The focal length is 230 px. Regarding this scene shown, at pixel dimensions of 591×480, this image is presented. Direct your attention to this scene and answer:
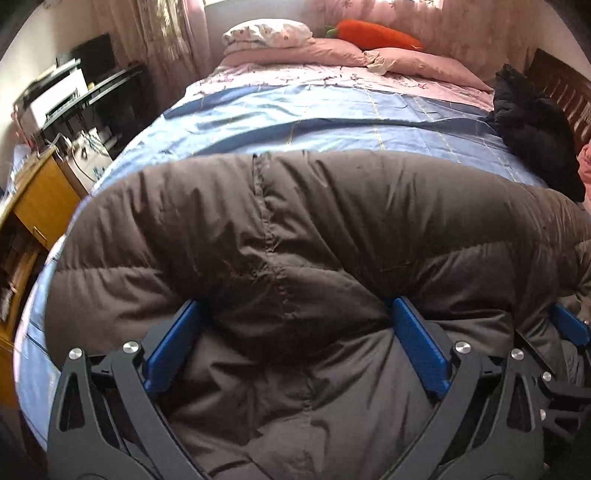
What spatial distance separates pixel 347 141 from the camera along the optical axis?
34.8 cm

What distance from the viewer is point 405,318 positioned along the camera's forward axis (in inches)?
3.84

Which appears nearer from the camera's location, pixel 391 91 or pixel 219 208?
pixel 219 208

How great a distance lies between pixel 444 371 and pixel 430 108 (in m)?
0.65

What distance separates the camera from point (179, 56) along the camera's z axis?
0.88m

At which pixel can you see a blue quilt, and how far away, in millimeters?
[313,118], 375 millimeters

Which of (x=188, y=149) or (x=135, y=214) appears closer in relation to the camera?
(x=135, y=214)

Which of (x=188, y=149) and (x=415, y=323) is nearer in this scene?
(x=415, y=323)

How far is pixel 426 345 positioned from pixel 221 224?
107 mm

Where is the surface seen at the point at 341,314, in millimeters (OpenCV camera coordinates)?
(21, 35, 101)

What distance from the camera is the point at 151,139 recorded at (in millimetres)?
439

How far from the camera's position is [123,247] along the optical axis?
98 millimetres

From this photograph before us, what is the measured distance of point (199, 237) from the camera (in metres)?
0.11

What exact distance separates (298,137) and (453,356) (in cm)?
37.1

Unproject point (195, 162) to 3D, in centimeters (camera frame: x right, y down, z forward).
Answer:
(-6.3, -4.8, 12.9)

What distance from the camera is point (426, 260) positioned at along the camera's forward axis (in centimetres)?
10.7

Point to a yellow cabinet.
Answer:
[34,207]

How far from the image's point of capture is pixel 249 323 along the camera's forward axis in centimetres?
10.3

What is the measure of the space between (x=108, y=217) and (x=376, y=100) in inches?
23.18
